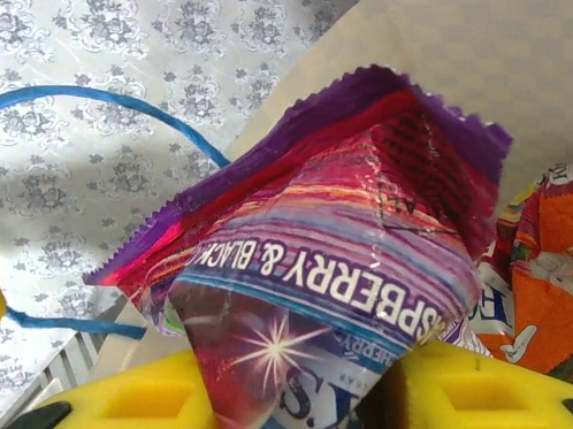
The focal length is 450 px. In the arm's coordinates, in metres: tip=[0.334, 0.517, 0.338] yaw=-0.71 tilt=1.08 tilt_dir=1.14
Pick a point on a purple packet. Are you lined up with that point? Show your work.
Purple packet: pixel (344, 240)
Spot straight below the gripper: (316, 353)
Gap right in the image ≈ 0.022 m
Gap up in the image ≈ 0.005 m
Image right, in the arm's axes = (cos(yaw), sin(yaw)) = (cos(-0.71), sin(-0.71)) = (0.758, -0.652)
Image up, in the arm's axes = (-sin(yaw), cos(yaw)) = (0.652, 0.758)
Move = gap right × image right + gap up × image up = 0.022 × (0.758, -0.652) + 0.005 × (0.652, 0.758) = (0.020, -0.011) m
Goal = tip + move = (0.334, 0.517) + (0.020, -0.011) = (0.354, 0.506) m
Length of the move = √(0.020² + (-0.011)²) = 0.023 m
Lined up (within 0.02 m)? 0.023 ≥ 0.02, so no
